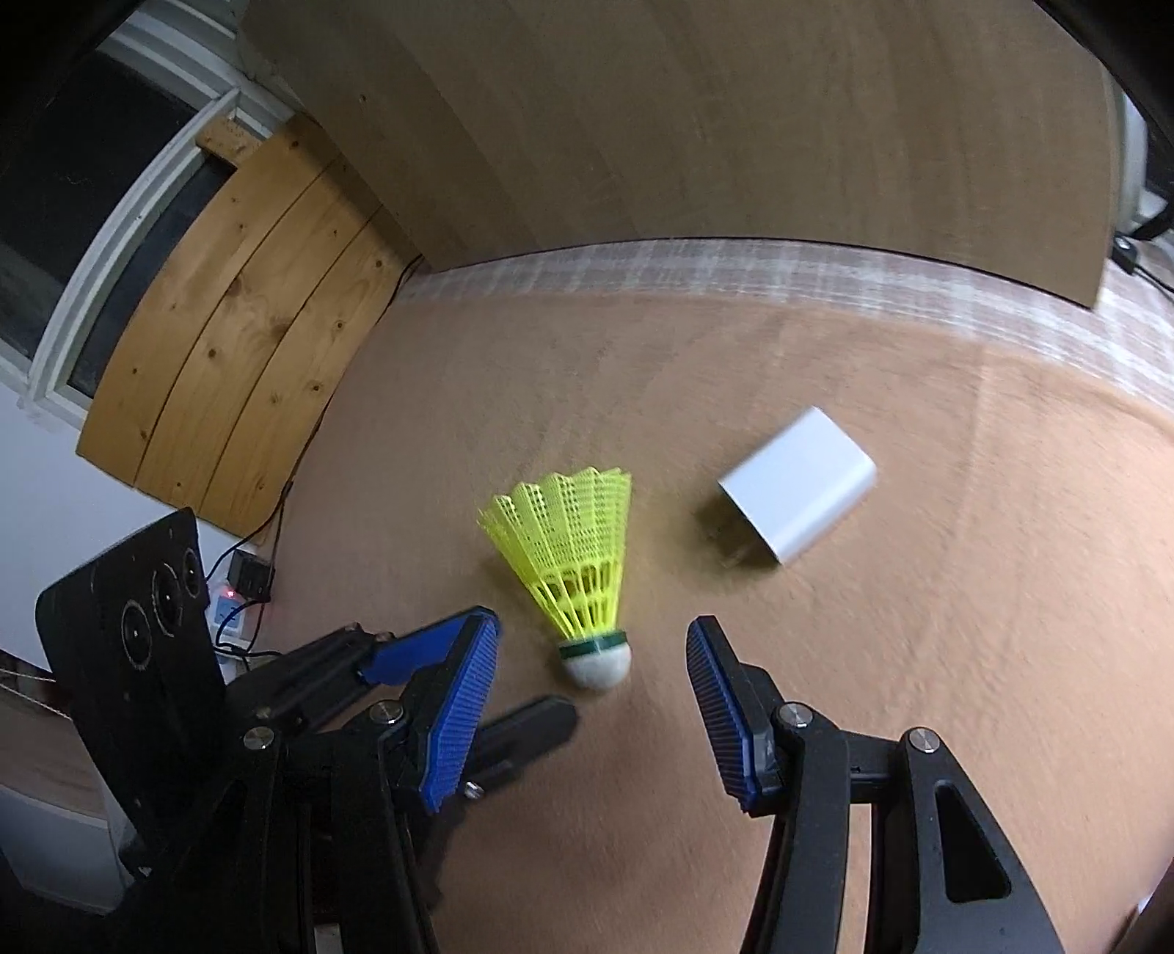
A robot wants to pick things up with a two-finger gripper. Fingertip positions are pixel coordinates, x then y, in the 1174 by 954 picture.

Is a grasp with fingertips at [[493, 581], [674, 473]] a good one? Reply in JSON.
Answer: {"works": true}

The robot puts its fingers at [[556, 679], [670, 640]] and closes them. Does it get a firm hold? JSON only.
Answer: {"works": true}

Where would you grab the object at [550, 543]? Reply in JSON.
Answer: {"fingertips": [[501, 617], [675, 543]]}

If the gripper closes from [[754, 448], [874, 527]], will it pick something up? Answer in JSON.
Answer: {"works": true}

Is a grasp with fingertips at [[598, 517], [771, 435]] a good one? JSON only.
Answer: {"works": false, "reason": "finger_hits_object"}

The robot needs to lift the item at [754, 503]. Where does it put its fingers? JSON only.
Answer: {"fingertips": [[756, 444], [851, 550]]}

